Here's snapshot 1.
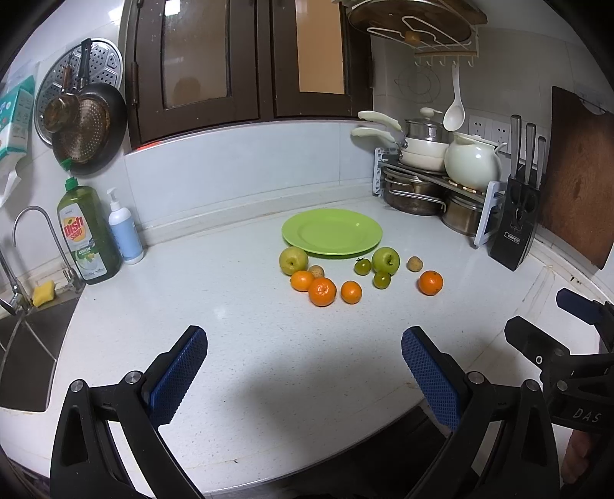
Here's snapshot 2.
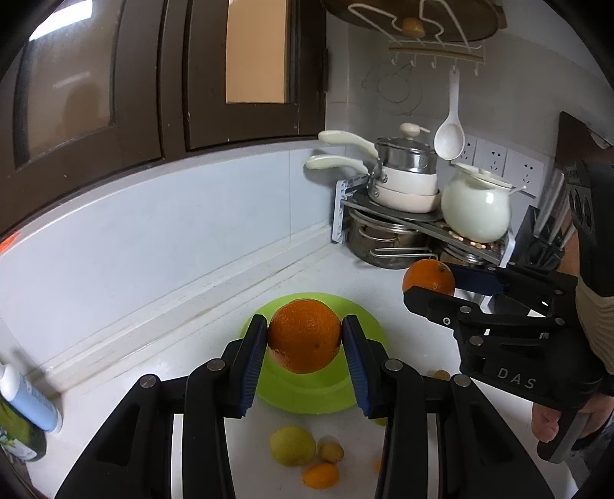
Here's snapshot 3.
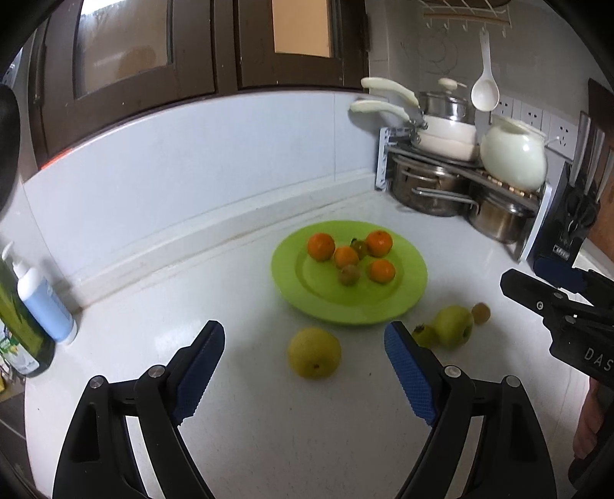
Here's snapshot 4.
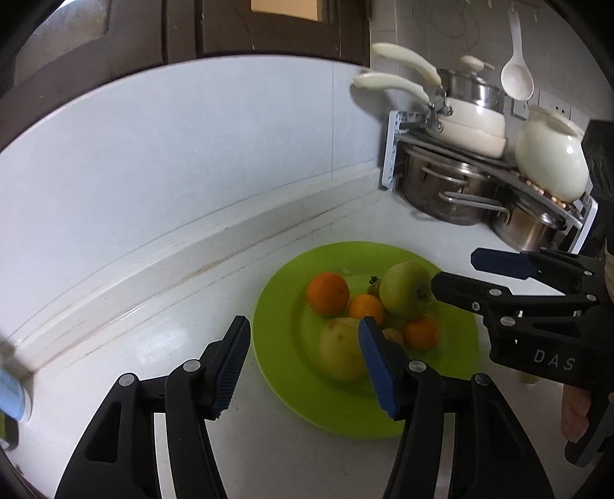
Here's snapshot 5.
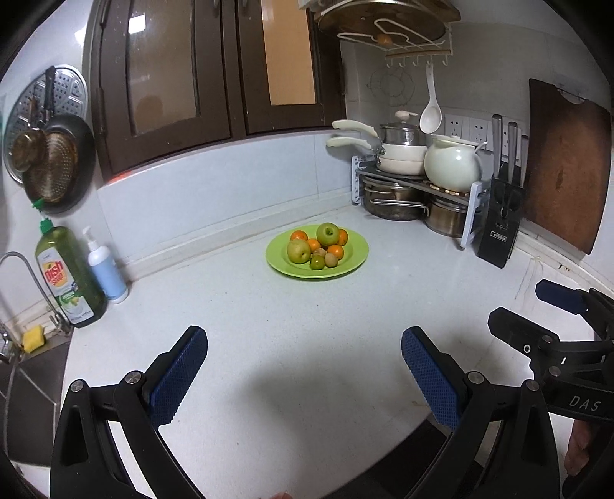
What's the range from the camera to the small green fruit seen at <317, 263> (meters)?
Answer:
0.452
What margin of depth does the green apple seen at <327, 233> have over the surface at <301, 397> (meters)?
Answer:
0.229
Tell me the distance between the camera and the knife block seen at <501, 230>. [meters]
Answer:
0.391
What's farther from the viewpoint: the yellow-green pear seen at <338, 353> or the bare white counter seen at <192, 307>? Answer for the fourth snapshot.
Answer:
bare white counter
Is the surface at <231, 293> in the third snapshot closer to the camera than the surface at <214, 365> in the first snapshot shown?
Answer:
no
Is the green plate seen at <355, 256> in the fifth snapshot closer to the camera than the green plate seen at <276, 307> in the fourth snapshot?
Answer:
no
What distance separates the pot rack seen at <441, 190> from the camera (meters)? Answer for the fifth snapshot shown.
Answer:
0.478
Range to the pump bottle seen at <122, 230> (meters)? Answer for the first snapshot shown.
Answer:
0.406
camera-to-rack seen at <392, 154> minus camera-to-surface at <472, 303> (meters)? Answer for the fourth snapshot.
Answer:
0.292
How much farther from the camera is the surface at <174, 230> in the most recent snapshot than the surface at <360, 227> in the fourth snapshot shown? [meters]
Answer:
0.164
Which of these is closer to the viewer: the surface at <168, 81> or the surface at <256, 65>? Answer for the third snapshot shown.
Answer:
surface at <168, 81>
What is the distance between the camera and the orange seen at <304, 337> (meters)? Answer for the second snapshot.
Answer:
0.103
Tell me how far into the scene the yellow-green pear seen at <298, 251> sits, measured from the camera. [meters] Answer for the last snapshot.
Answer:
0.465
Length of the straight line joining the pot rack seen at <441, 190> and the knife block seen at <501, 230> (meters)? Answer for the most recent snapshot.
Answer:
0.175
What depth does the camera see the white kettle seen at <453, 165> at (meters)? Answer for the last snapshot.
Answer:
0.423
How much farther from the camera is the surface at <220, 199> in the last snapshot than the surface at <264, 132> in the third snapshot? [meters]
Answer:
0.191
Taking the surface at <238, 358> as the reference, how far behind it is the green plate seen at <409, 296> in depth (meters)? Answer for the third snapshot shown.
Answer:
0.038
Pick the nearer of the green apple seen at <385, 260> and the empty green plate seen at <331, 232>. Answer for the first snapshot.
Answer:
green apple
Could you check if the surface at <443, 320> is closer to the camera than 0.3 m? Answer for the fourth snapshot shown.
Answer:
yes
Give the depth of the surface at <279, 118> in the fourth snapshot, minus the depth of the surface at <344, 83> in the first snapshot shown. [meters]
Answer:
-0.352
